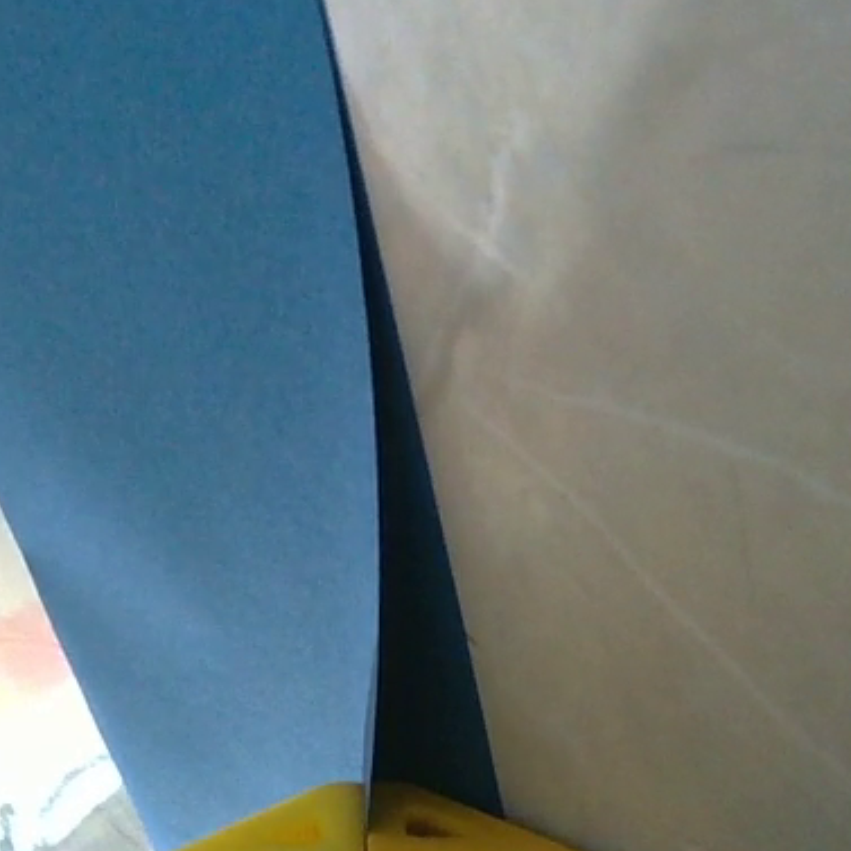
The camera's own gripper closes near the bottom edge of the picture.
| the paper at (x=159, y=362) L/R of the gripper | left |
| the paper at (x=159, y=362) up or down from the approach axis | up |
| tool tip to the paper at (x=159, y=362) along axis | 24 millimeters |
